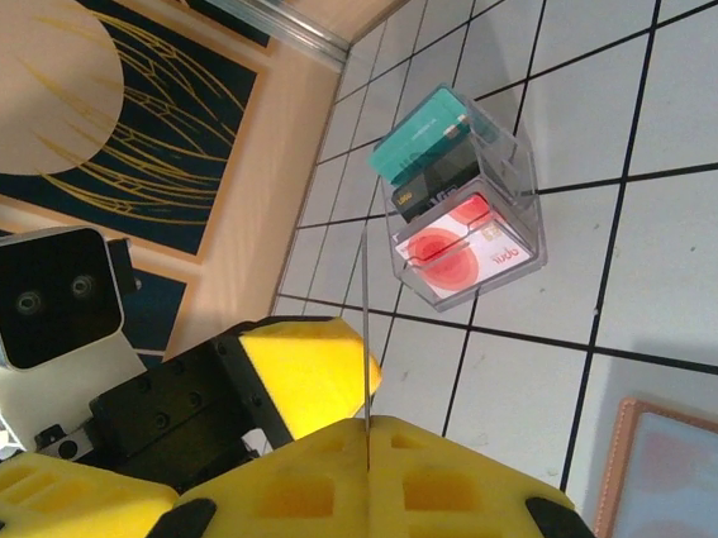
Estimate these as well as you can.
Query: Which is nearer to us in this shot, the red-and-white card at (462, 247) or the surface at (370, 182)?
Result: the red-and-white card at (462, 247)
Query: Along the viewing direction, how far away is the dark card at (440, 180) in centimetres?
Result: around 35.6cm
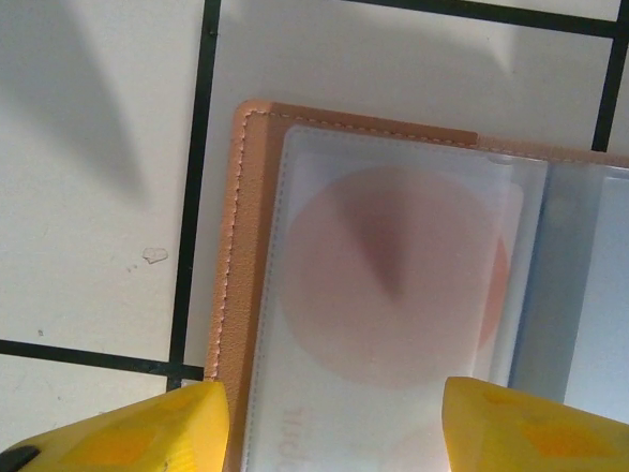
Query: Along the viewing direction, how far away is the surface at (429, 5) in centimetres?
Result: around 10.2cm
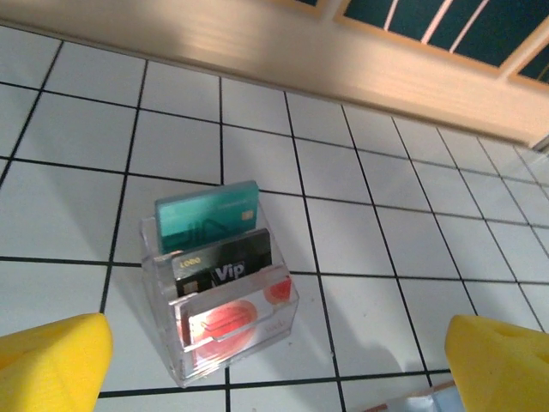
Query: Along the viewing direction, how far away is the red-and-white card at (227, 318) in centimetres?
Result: around 25.1cm
